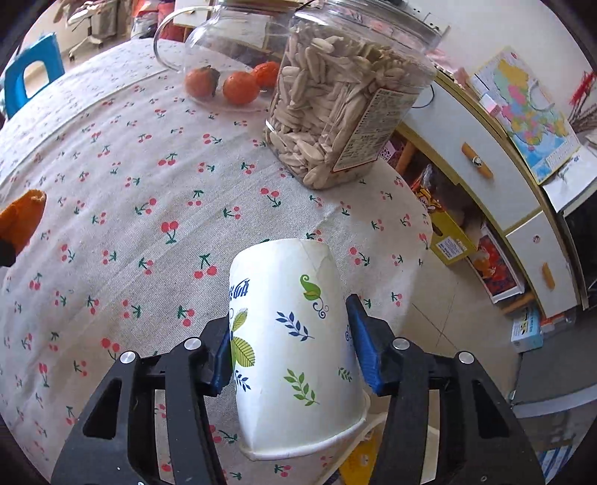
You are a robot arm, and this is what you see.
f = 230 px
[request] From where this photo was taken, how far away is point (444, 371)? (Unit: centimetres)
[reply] The depth is 6 centimetres.
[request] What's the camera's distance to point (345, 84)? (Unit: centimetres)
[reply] Close to 12 centimetres.
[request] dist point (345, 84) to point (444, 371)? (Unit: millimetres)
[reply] The distance is about 160 millimetres.
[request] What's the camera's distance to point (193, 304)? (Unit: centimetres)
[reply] 13 centimetres, roughly.
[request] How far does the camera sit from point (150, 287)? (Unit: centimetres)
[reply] Its depth is about 13 centimetres.
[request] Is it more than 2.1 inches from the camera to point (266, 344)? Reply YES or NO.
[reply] YES
